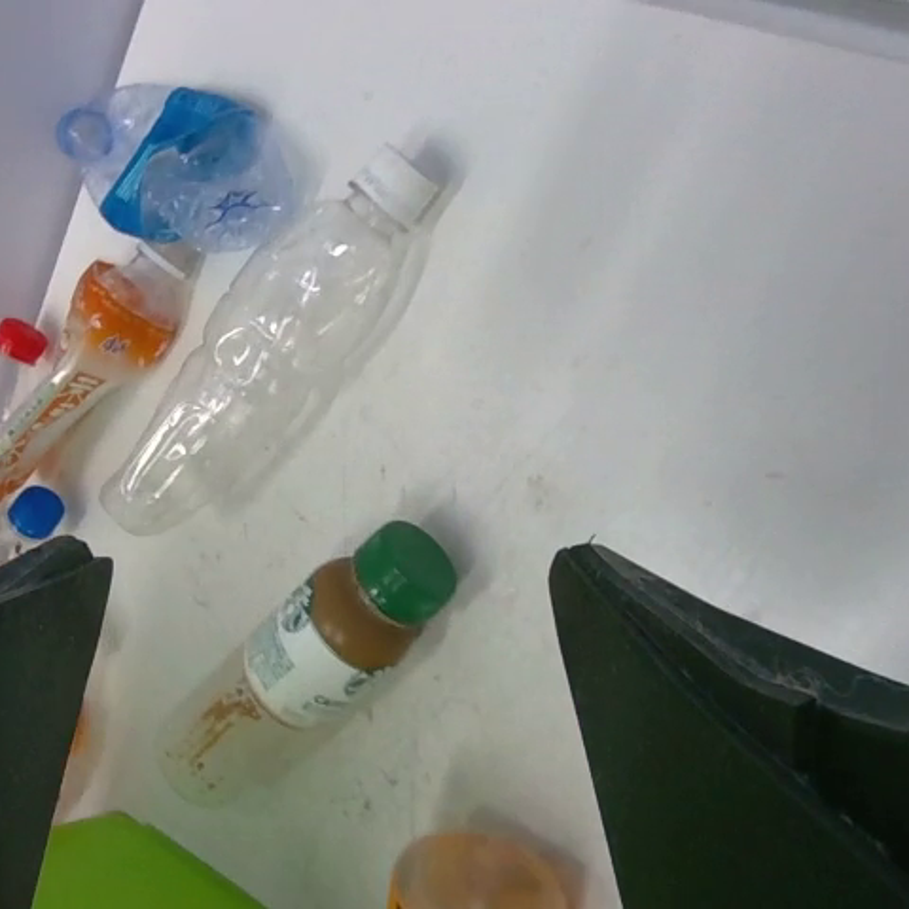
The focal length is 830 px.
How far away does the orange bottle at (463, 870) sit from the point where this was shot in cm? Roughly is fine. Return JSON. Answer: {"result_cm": 29}
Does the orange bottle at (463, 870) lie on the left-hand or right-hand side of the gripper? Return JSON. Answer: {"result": "right"}
